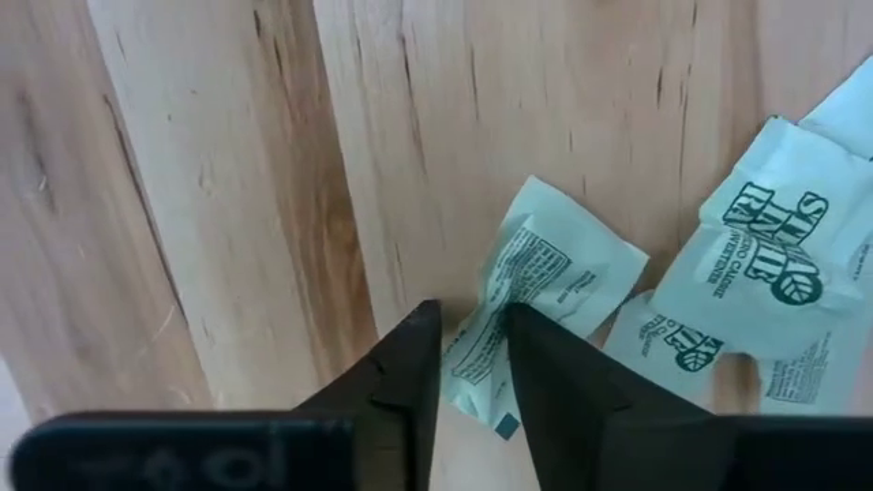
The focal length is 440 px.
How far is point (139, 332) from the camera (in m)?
0.107
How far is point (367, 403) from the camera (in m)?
0.061
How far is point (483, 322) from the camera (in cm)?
10.6
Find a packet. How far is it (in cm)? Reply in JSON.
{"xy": [562, 266], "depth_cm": 10.2}
